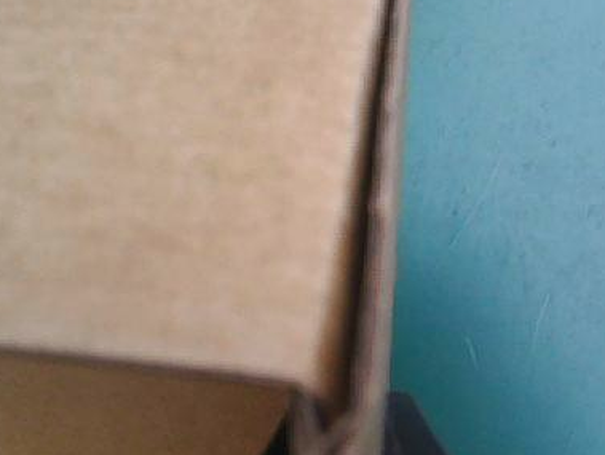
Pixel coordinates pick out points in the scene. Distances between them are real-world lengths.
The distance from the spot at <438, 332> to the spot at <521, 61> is 11.4 centimeters.
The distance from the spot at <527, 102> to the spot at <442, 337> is 9.9 centimeters.
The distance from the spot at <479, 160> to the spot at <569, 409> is 10.1 centimeters.
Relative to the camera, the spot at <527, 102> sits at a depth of 31.1 centimeters.
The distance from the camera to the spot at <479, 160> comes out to 31.2 centimeters.
